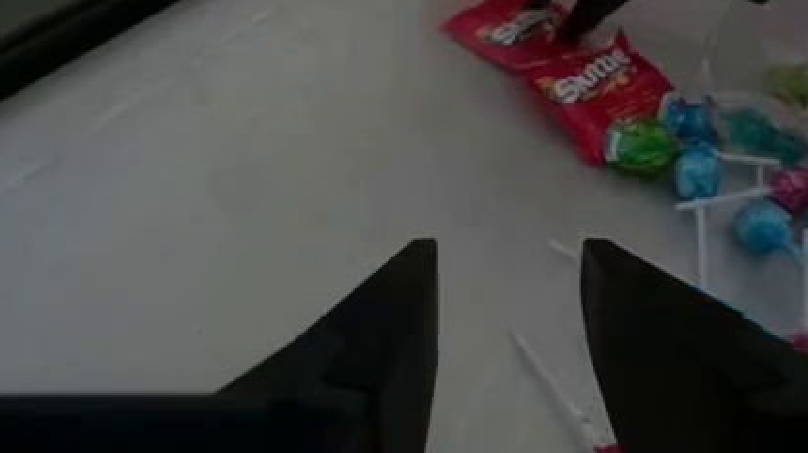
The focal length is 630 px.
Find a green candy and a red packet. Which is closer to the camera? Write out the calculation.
Green candy: at (640, 144), depth: about 28.8 cm
Red packet: at (601, 88), depth: about 32.4 cm
Depths: 28.8 < 32.4
Answer: green candy
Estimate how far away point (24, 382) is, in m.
0.201
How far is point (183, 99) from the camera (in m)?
0.313
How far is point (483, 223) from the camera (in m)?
0.267
